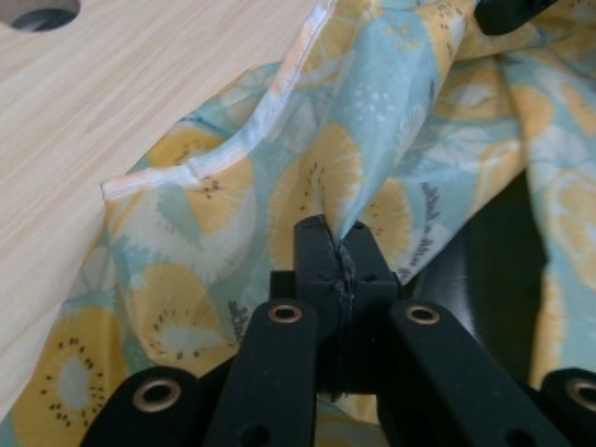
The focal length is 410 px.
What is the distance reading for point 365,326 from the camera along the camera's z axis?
8.0 cm

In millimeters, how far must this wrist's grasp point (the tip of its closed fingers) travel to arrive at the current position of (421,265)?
56

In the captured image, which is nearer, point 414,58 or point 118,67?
point 414,58

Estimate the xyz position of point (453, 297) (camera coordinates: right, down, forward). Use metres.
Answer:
(0.062, 0.029, 0.163)

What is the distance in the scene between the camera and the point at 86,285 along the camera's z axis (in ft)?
0.466

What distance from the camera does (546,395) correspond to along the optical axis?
2.24 inches

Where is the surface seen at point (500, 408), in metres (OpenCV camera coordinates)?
(0.025, 0.023, 0.050)

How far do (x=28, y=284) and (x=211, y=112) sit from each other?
0.114 meters

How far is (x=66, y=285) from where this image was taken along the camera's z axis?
17.7cm

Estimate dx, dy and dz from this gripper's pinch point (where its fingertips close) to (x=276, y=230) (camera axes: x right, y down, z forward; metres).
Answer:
(-0.017, -0.005, 0.048)

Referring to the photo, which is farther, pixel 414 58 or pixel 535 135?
pixel 535 135

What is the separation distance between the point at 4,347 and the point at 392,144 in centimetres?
17.0

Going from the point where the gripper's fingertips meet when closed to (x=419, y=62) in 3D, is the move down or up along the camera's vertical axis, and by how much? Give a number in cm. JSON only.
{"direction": "up", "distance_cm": 5.6}

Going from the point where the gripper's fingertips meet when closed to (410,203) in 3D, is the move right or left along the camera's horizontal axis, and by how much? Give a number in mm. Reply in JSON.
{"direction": "right", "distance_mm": 34}

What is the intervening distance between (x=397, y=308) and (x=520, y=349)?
0.089 m

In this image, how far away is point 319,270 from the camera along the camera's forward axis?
83mm

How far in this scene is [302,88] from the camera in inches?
7.10

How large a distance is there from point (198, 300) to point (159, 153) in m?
0.069

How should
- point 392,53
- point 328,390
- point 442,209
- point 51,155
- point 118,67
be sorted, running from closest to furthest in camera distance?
point 328,390 → point 392,53 → point 442,209 → point 51,155 → point 118,67

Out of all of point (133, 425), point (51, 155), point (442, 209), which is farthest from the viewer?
point (51, 155)

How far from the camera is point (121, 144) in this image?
217mm

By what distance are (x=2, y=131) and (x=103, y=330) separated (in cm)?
14.4

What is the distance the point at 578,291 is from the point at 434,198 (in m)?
0.056

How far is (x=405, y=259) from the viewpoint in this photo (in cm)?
15.1

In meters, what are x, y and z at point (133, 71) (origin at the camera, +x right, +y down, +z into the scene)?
(-0.100, -0.092, 0.244)

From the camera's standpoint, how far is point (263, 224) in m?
0.164

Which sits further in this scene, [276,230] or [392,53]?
[276,230]
